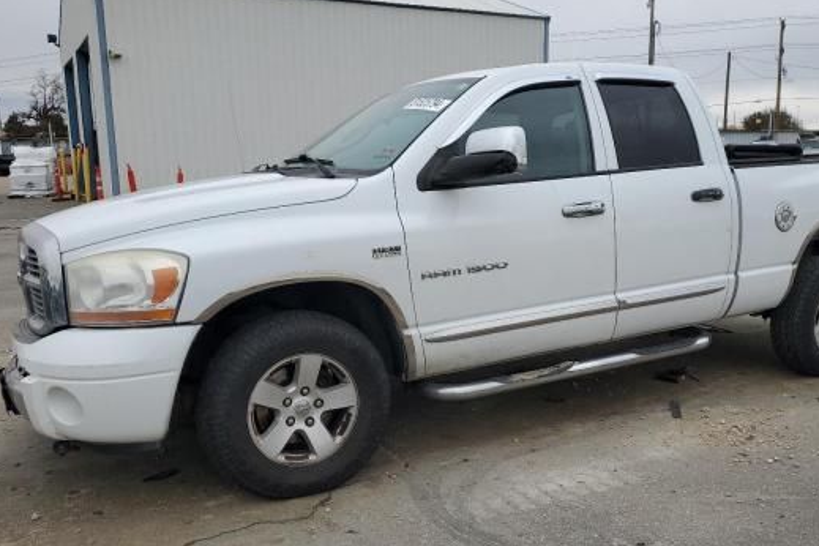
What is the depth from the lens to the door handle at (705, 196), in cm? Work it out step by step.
Edges: (690, 196), (724, 193)
Real size across the view ≈ 19.1 cm
Apparent size = √((724 - 690)² + (196 - 193)²) = 34 px
Focal length ≈ 830 px
Distance = focal length × real size / apparent size = 830 × 19.1 / 34 = 466.3 cm
